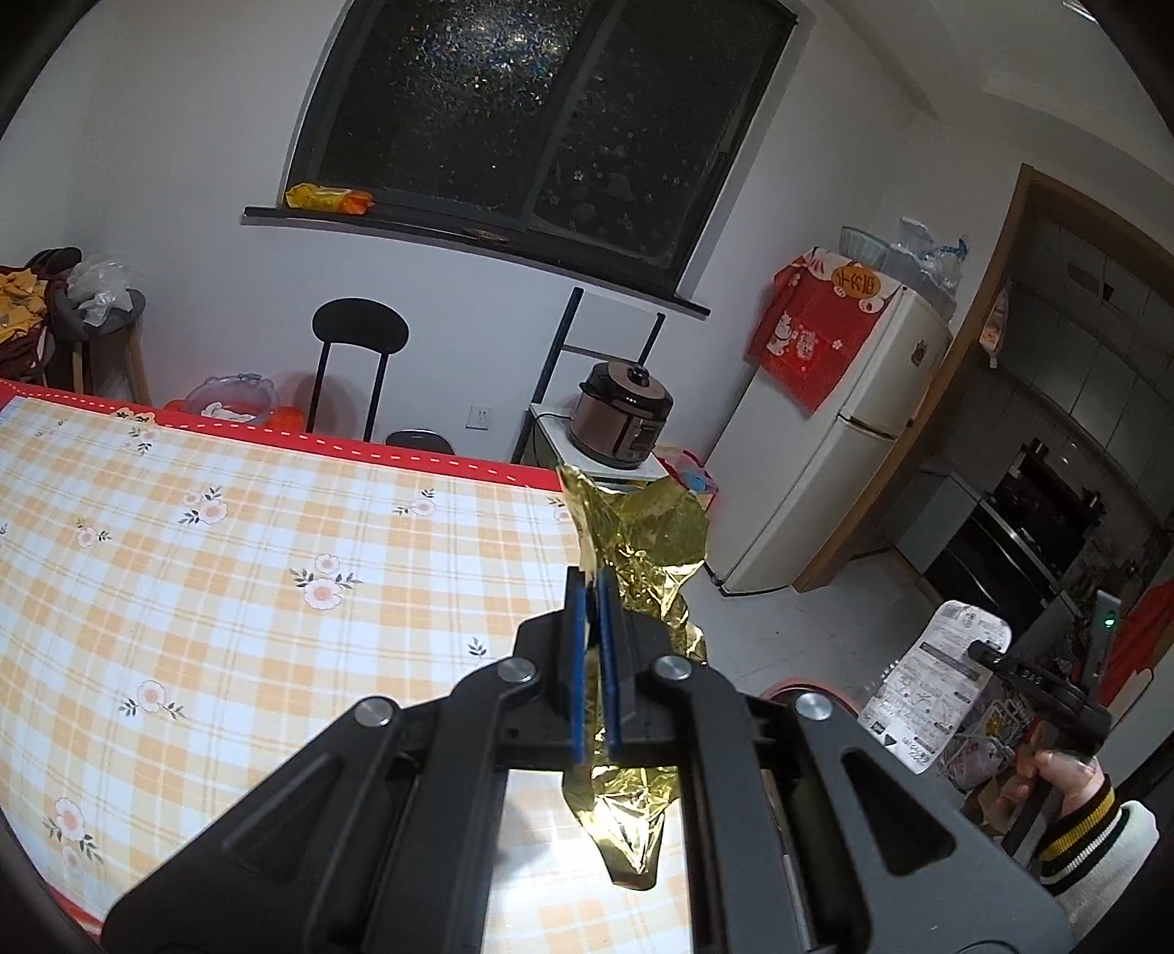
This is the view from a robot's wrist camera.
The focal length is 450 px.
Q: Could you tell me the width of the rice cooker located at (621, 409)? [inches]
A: 10.1 inches.
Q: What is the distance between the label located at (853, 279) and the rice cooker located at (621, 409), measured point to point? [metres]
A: 0.960 metres.
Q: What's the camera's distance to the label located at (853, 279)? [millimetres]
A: 1272 millimetres.
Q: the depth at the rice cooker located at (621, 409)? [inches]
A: 49.9 inches.
